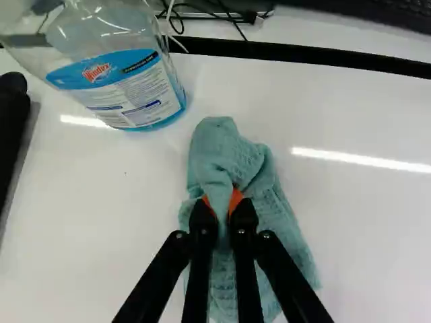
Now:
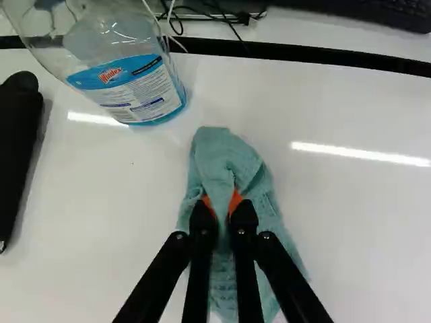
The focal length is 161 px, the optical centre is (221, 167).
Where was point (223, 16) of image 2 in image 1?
[227, 15]
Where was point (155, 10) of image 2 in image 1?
[155, 7]
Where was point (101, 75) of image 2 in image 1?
[85, 72]
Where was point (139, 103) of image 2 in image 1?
[132, 105]
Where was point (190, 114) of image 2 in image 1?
[190, 119]
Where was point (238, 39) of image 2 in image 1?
[243, 39]
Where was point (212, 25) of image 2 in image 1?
[215, 25]
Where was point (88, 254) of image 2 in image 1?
[73, 275]
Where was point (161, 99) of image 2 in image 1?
[158, 101]
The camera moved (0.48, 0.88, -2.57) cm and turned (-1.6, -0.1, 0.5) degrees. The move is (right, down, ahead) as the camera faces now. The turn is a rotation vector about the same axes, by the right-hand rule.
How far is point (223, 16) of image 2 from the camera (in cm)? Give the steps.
Match in image 1: (227, 15)
Lens distortion: small
Without the rotation = (227, 15) rotated by (1.6, 0.1, -0.5) degrees = (226, 6)
Disparity in y = 6 - 16 = -10 px
Pixels from centre = 6 - 167 = -161 px
Depth = (focal length × move down - pixels from centre × move ahead) / disparity = (161 × 0.88 - (-161) × (-2.57)) / (-10) = (141.68 - 413.77) / (-10) = -272.09 / (-10) = 27.2 cm
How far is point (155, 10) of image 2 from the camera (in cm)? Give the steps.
Match in image 1: (155, 7)
Lens distortion: too large to triangulate
Depth by eye ≈ 27.3 cm
